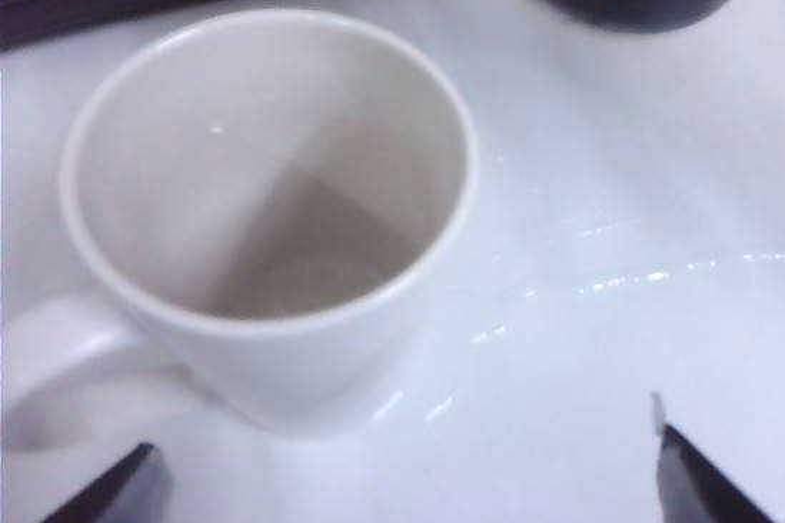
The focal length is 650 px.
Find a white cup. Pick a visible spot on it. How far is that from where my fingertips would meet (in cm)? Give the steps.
Where the fingertips would meet: pixel (406, 456), depth ≈ 9.5 cm
White cup: pixel (268, 173), depth ≈ 19.6 cm
Forward = object depth - fingertip depth = 19.6 - 9.5 = 10.1 cm
Right of the fingertips ≈ -5.1 cm
Down from the fingertips ≈ -4.5 cm
Total distance = sqrt(forward^2 + right^2 + down^2) = sqrt(10.1^2 + (-5.1)^2 + (-4.5)^2) = 12.2 cm
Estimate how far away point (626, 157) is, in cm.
30.6
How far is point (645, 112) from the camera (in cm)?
32.3
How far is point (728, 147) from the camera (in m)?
0.317
